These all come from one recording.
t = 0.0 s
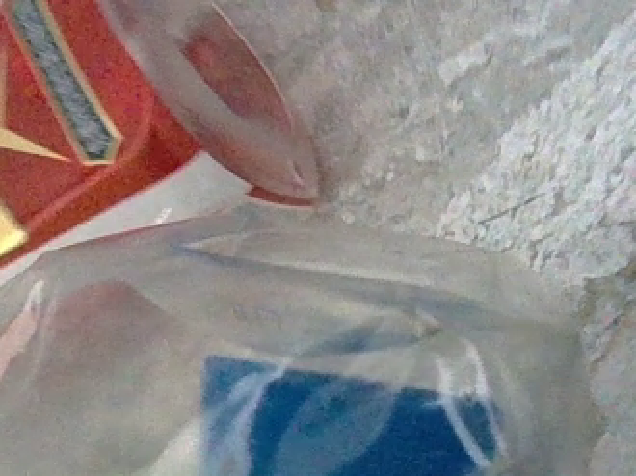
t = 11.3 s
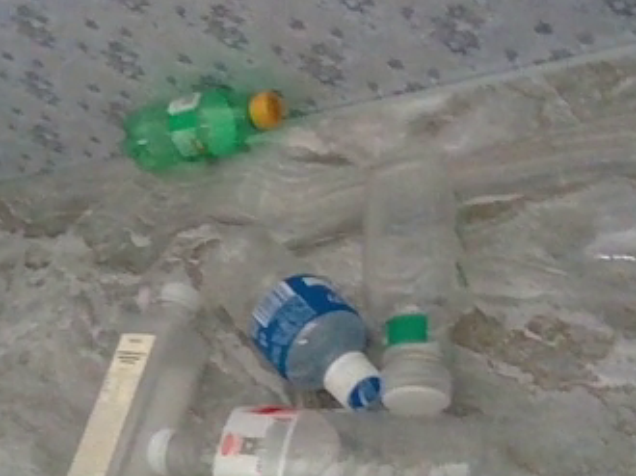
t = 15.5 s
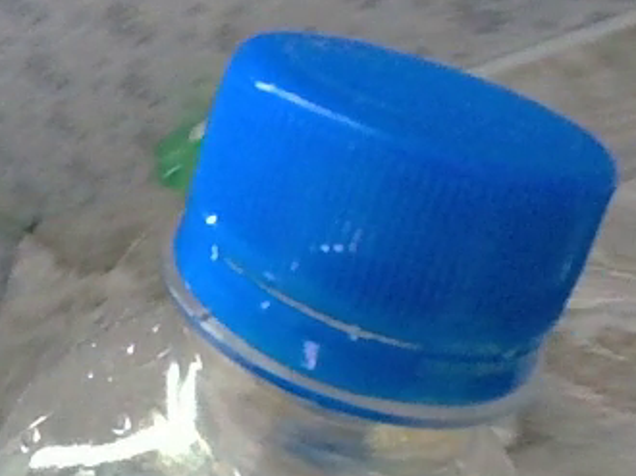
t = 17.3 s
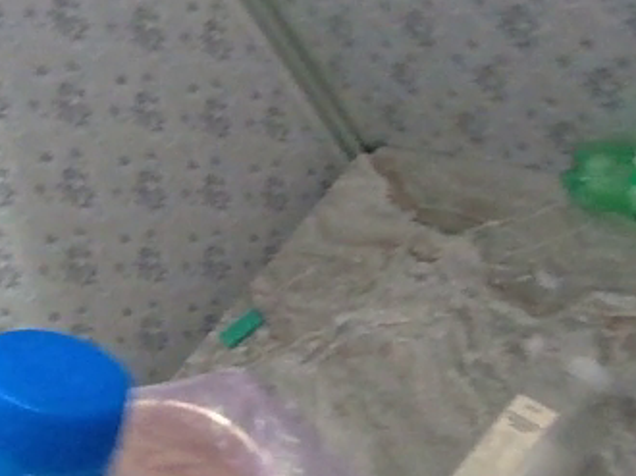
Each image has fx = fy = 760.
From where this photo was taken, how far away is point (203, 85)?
about 0.856 metres
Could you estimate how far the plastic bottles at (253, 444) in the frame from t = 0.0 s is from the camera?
about 0.057 metres
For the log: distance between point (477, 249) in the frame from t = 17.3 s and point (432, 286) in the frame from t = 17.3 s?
about 0.055 metres
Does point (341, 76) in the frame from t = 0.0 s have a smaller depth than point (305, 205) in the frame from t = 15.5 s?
nope
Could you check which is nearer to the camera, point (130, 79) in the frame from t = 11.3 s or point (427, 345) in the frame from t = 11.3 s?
point (427, 345) in the frame from t = 11.3 s
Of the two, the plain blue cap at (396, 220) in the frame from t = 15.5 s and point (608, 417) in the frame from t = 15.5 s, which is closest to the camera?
the plain blue cap at (396, 220) in the frame from t = 15.5 s
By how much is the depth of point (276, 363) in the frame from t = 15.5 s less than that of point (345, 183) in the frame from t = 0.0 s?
0.111 metres
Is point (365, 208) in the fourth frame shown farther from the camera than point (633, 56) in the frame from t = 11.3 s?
yep
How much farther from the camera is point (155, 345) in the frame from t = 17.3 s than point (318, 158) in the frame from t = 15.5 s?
0.819 metres
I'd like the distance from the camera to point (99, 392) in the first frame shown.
about 0.062 metres
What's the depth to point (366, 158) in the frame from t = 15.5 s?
about 0.062 metres
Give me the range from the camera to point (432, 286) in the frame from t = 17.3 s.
about 0.744 metres
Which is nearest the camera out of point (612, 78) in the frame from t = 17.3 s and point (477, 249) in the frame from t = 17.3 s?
point (612, 78) in the frame from t = 17.3 s
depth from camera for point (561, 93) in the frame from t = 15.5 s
about 0.515 metres
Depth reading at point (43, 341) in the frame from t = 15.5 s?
about 0.792 metres
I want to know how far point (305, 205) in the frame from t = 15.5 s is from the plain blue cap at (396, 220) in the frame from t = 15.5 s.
about 0.008 metres
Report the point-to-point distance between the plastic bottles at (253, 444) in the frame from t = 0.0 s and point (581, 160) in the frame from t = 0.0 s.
about 0.122 metres
